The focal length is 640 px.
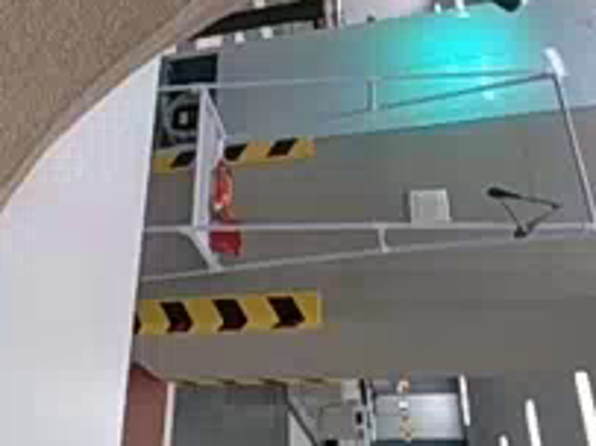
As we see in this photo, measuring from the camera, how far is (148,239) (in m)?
2.258

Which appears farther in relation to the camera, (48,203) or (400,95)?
(400,95)

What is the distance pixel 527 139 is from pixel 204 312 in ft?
3.999

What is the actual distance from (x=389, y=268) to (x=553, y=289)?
472 millimetres

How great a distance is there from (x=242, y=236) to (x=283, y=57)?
861 mm

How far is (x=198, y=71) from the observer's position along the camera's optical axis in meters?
2.707

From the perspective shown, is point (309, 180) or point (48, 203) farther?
point (309, 180)

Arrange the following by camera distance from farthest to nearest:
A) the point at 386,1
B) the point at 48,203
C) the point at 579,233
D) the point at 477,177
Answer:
the point at 386,1, the point at 477,177, the point at 579,233, the point at 48,203

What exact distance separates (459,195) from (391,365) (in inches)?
29.68

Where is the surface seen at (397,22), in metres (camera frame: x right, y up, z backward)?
(0.381, 0.801, -2.667)

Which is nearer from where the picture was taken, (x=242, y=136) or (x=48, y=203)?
(x=48, y=203)

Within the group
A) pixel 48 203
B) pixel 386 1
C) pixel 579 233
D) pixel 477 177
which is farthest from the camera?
pixel 386 1

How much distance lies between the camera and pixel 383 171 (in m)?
2.294

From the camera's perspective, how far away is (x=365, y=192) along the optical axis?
89.20 inches

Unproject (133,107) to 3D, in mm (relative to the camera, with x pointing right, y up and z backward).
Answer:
(-139, 98, -526)

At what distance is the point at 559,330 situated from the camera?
2.210 meters

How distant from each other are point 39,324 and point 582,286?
1.910m

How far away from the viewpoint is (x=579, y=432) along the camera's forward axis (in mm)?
6404

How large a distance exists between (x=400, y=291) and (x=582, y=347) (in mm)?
751

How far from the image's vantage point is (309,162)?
235.9cm

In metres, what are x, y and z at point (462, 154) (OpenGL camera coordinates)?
(0.539, 0.230, -2.274)

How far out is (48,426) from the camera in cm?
35.1

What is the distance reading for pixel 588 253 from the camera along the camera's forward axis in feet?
6.690
